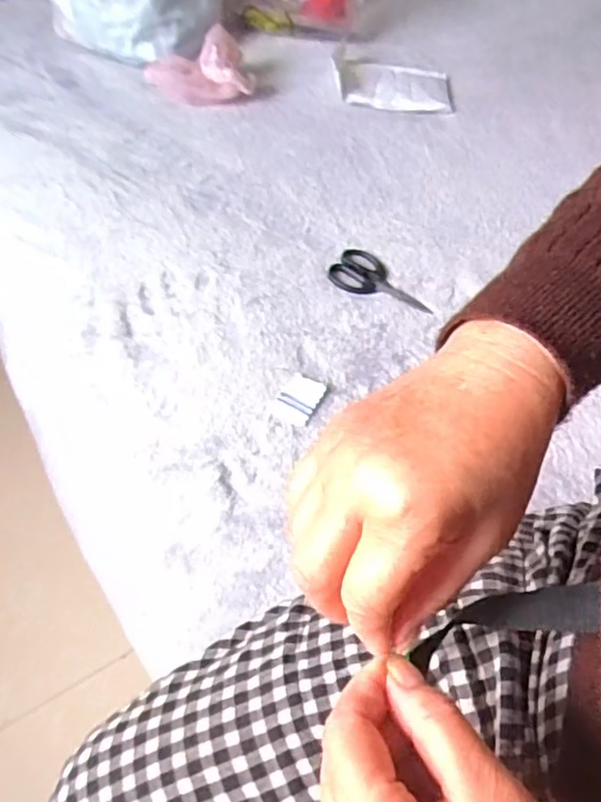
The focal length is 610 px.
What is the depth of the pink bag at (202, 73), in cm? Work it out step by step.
Edges: (148, 83), (230, 33)
Real size: about 12.7 cm
Apparent size = sqrt((230 - 148)^2 + (83 - 33)^2) = 96 px
Depth = focal length * real size / apparent size = 610 * 12.7 / 96 = 80.7 cm
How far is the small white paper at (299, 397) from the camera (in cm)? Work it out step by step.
Edges: (312, 379), (283, 422)
Real size: about 4.7 cm
Apparent size = sqrt((312 - 283)^2 + (422 - 379)^2) = 52 px
Depth = focal length * real size / apparent size = 610 * 4.7 / 52 = 55.1 cm
